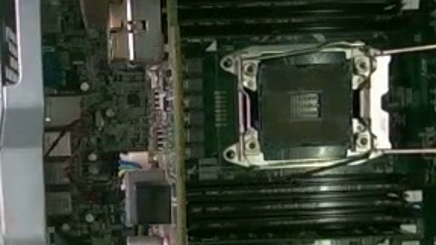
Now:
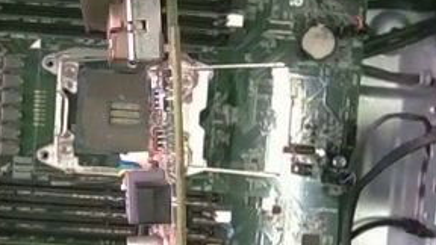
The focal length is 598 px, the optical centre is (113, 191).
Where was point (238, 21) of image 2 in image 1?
[415, 4]
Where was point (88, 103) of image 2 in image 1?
[268, 99]
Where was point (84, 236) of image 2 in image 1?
[274, 230]
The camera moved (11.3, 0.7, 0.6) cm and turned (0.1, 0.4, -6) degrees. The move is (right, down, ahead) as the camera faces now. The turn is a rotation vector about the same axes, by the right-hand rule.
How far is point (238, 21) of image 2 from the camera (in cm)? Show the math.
In image 1: (415, 4)
Lens distortion: small
Without the rotation = (415, 4) rotated by (-0.1, -0.4, 6) degrees = (427, 38)
Disparity in x = 427 - 238 = 189 px
Pixels from centre = 427 - 113 = 314 px
Depth = (focal length · move right - pixels from centre · move ahead) / disparity = (598 · 11.3 - 314 · 0.6) / 189 = (6757.4 - 188.4) / 189 = 6569 / 189 = 34.8 cm
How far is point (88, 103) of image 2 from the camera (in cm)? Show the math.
In image 1: (268, 99)
Lens distortion: small
Without the rotation = (268, 99) rotated by (-0.1, -0.4, 6) degrees = (272, 117)
Disparity in x = 272 - 88 = 184 px
Pixels from centre = 272 - 113 = 159 px
Depth = (focal length · move right - pixels from centre · move ahead) / disparity = (598 · 11.3 - 159 · 0.6) / 184 = (6757.4 - 95.4) / 184 = 6662 / 184 = 36.2 cm
